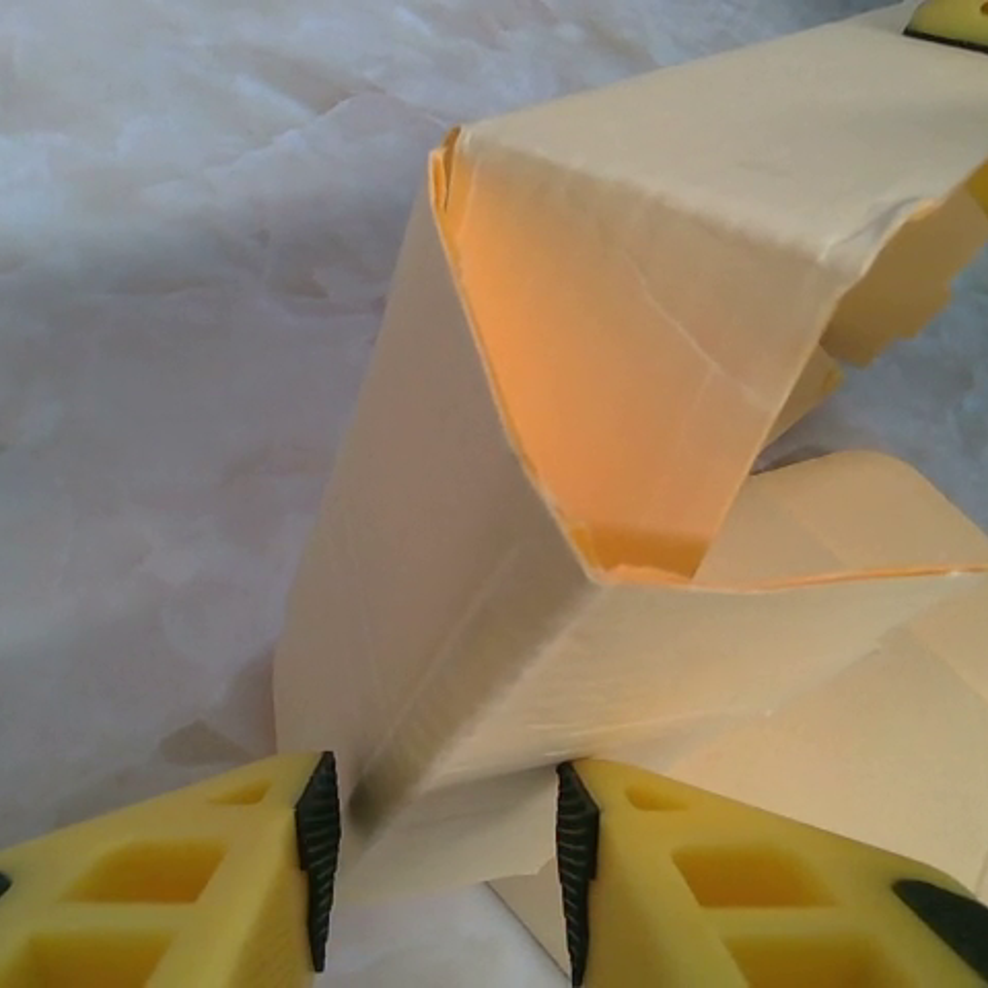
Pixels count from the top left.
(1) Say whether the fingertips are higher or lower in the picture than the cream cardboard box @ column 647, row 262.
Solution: Lower.
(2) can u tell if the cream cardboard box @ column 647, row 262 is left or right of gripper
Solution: Right.
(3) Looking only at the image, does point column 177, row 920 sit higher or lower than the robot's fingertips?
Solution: Lower.
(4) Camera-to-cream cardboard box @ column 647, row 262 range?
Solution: Approx. 6 centimeters.
